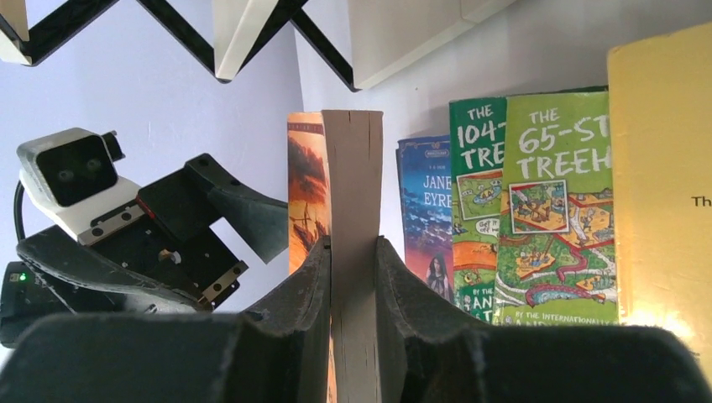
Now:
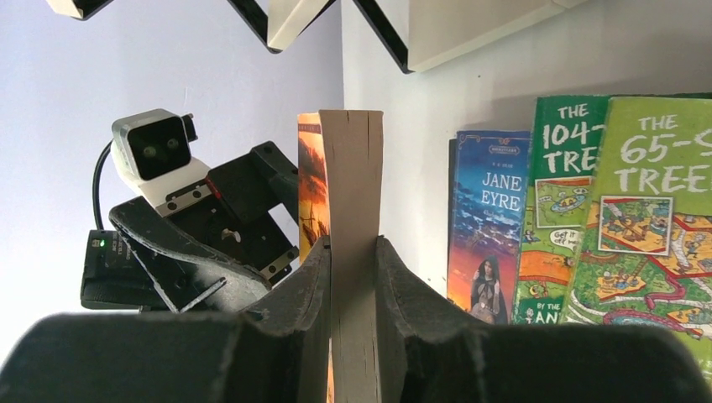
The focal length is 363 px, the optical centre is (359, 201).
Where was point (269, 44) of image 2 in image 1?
[217, 75]
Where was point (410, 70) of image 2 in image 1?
[357, 89]
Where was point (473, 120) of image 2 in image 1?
[415, 130]
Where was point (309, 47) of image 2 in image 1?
[267, 74]
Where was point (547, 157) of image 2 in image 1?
[463, 155]
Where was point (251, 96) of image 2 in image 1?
[214, 126]
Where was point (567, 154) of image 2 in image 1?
[480, 150]
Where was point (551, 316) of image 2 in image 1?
[486, 300]
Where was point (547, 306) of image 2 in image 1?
[481, 292]
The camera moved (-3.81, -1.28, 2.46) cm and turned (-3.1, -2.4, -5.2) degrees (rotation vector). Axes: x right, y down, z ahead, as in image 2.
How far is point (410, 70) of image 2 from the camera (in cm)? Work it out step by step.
Same point in image 1: (357, 89)
Lens distortion: small
Corrected for the turn = (357, 89) rotated by (3.1, 2.4, 5.2) degrees = (384, 68)
Disparity in x = 384 - 410 = -26 px
Pixels from centre = 384 - 359 = 25 px
Depth = (focal length * move right - pixels from centre * move ahead) / disparity = (363 * (-3.81) - 25 * 2.46) / (-26) = (-1383.03 - 61.5) / (-26) = -1444.53 / (-26) = 55.6 cm
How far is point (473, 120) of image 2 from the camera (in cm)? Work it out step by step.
Same point in image 1: (415, 130)
Lens distortion: small
Corrected for the turn = (415, 130) rotated by (3.1, 2.4, 5.2) degrees = (439, 115)
Disparity in x = 439 - 473 = -34 px
Pixels from centre = 439 - 359 = 80 px
Depth = (focal length * move right - pixels from centre * move ahead) / disparity = (363 * (-3.81) - 80 * 2.46) / (-34) = (-1383.03 - 196.8) / (-34) = -1579.83 / (-34) = 46.5 cm
